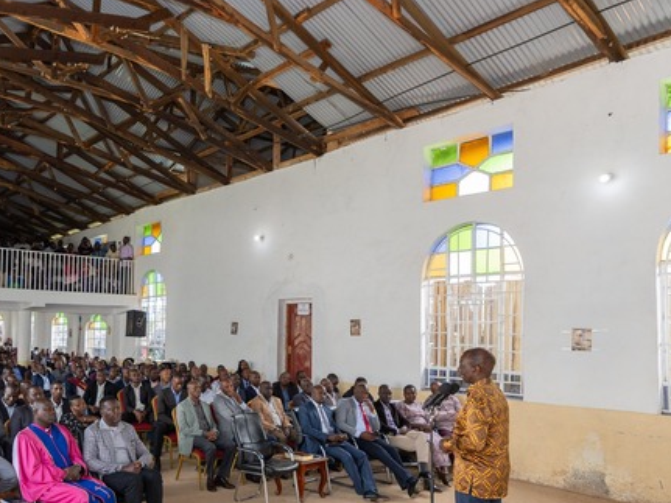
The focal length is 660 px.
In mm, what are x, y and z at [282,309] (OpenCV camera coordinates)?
(-878, 931, 10520)

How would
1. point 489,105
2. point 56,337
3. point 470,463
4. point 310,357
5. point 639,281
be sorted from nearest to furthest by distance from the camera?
point 470,463 < point 639,281 < point 489,105 < point 310,357 < point 56,337

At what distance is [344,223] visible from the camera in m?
9.61

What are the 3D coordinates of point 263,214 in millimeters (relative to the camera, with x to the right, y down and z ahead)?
(-1233, -625, 11010)

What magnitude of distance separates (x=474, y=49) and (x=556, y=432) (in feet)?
13.7

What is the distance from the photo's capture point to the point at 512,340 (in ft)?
25.1

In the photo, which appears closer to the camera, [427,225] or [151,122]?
[427,225]

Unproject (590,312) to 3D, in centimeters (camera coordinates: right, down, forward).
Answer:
(250, 62, 704)

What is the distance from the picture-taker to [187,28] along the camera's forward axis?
8772 millimetres

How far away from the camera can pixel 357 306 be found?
9.22 metres

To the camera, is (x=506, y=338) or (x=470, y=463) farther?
(x=506, y=338)

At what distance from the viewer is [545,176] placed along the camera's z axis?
7.54 meters

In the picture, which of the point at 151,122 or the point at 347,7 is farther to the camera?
the point at 151,122

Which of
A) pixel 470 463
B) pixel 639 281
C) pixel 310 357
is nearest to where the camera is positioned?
pixel 470 463

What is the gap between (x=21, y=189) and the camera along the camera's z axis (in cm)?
1459

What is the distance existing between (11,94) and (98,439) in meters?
8.27

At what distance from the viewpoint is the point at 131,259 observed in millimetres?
13822

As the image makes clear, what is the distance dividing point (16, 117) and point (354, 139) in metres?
6.16

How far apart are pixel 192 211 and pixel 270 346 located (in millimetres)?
3579

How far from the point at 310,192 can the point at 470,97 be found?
2.91 m

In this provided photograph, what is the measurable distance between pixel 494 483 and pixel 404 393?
463 cm

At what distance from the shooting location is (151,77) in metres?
10.3

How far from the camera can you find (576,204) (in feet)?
23.8
